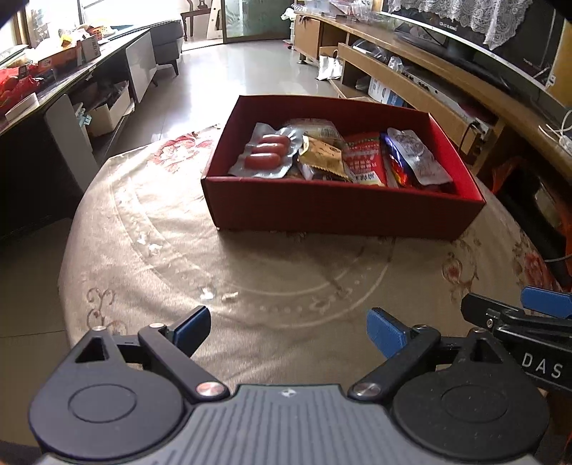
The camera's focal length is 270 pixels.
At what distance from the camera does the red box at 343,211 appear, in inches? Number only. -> 9.2
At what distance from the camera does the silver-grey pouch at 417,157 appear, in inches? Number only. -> 10.2
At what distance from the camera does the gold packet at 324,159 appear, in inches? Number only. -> 9.7
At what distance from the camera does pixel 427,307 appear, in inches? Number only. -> 8.9
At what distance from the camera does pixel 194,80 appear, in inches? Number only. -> 49.6
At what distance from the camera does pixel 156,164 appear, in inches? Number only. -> 12.9
